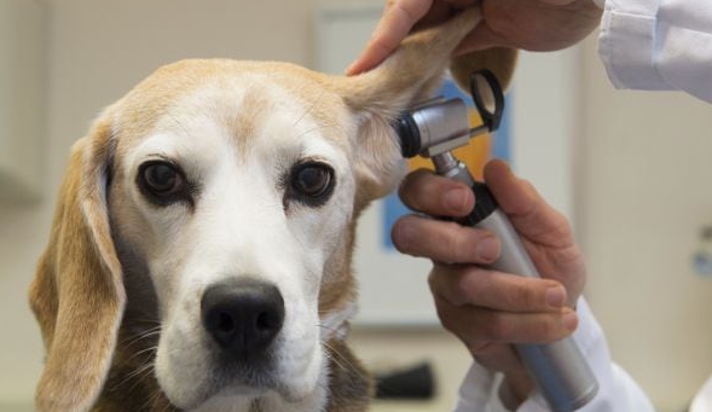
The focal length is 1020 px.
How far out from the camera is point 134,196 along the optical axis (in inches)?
35.7

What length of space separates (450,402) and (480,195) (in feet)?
5.33

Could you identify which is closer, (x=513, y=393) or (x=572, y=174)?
(x=513, y=393)

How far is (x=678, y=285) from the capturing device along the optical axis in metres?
2.55

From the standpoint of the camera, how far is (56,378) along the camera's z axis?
0.86 metres

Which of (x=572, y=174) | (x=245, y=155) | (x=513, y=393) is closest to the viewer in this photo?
(x=245, y=155)

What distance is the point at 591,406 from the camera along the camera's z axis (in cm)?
115

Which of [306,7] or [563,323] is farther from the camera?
[306,7]

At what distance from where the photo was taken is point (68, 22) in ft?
9.07

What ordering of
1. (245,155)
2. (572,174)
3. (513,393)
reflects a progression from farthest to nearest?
(572,174) → (513,393) → (245,155)

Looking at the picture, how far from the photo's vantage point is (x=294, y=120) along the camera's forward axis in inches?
36.5

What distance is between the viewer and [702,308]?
2.54 m

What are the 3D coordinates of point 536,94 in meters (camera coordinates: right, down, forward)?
(0.45, -0.28, 2.53)

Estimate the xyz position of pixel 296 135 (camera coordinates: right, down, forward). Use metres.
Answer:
(-0.05, -0.06, 0.92)

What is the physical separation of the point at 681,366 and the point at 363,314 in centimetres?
80

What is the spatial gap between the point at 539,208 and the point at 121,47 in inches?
74.1

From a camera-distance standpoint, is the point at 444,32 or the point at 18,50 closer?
the point at 444,32

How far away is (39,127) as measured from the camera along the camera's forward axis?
2.71m

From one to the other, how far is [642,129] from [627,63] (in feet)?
5.70

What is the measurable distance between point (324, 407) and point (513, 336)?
0.21m

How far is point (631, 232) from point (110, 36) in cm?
145

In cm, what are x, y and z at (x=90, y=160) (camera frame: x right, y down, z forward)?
(-24, -4, 93)

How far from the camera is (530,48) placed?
108 cm
